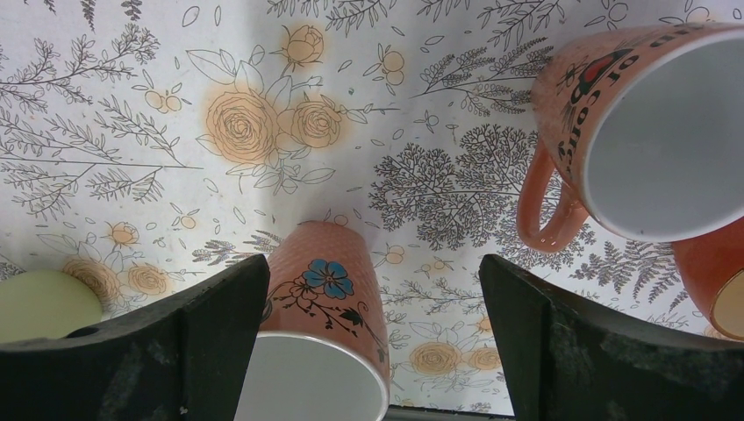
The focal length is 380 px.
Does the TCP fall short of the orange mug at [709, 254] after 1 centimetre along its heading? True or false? True
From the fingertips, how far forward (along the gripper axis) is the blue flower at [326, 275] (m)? About 0.008 metres
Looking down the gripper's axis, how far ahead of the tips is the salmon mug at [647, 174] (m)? About 0.029 metres
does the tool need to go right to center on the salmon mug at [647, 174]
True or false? True
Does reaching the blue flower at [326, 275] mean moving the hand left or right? Left
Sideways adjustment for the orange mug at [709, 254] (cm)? Right by 17.7 centimetres
